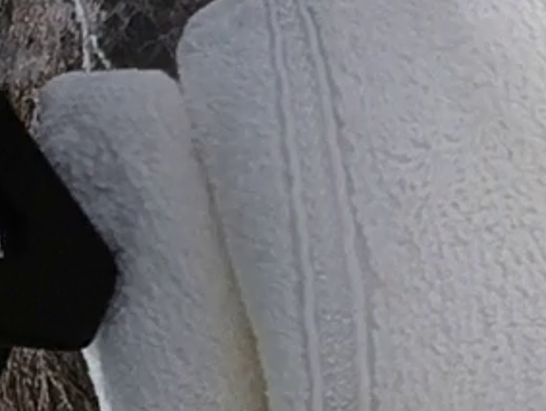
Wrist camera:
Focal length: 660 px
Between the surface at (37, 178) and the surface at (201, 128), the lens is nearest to the surface at (37, 178).
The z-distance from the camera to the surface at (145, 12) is 15.7 cm.
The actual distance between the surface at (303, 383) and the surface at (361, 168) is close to 3.0 cm.
